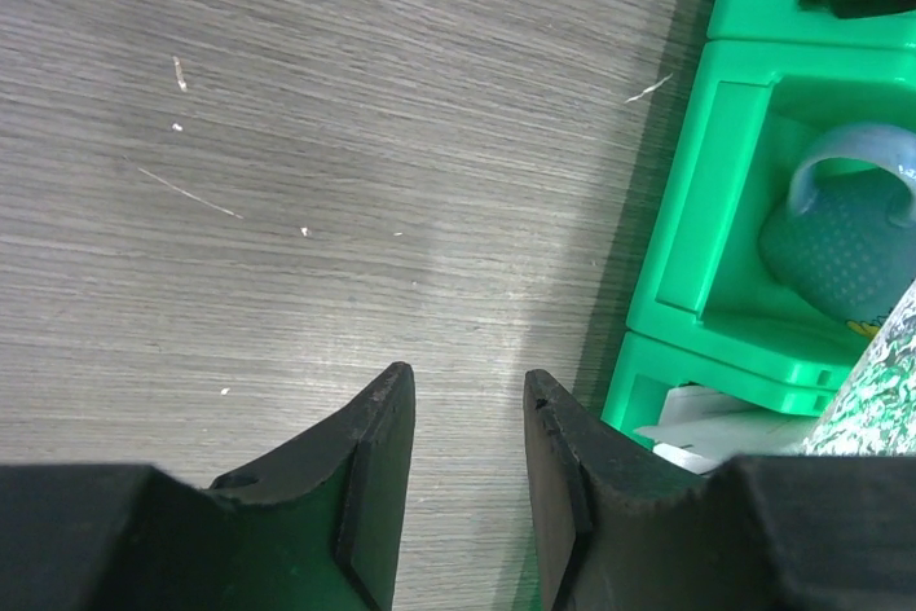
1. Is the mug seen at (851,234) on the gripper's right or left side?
Should be right.
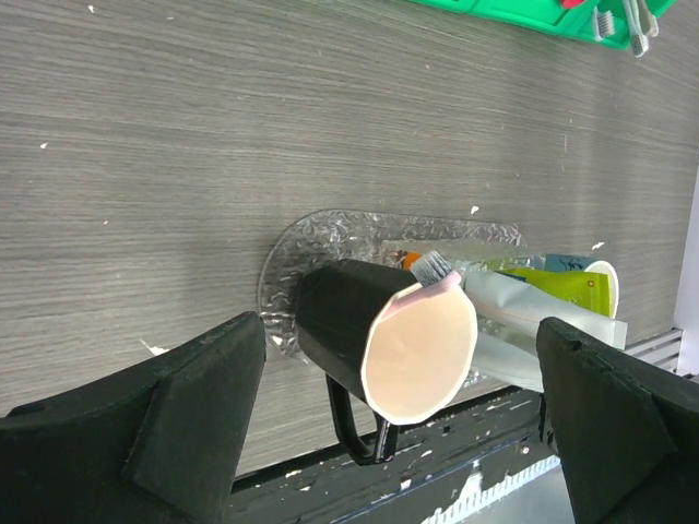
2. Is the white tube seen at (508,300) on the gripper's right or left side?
Should be right.
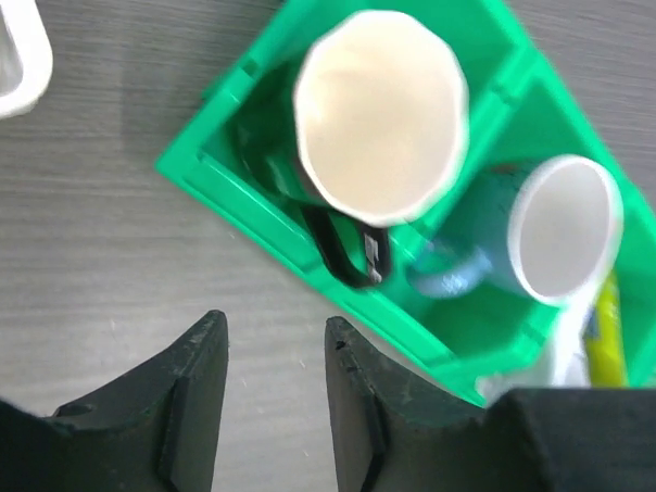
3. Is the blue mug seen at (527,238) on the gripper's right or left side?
Should be right.
